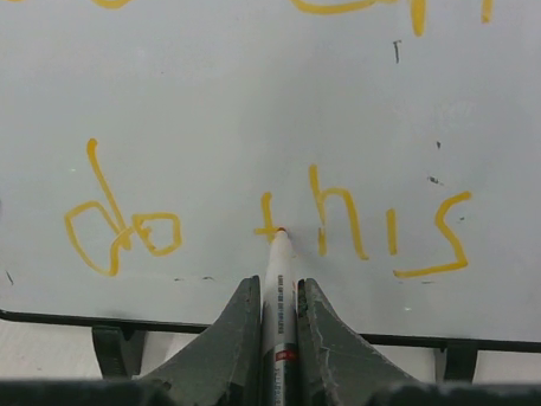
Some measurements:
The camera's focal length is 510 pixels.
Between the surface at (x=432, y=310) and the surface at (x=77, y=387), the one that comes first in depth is the surface at (x=77, y=387).
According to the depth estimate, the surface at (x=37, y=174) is 22 centimetres from the camera.
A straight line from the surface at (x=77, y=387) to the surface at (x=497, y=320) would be 22 centimetres long.
